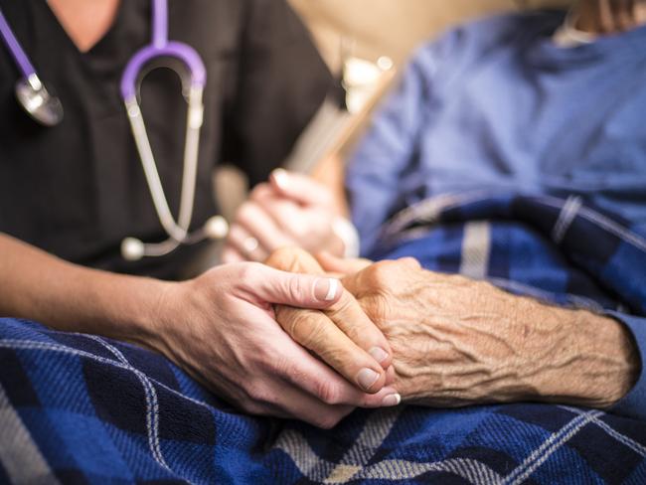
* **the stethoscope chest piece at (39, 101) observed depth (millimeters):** 771
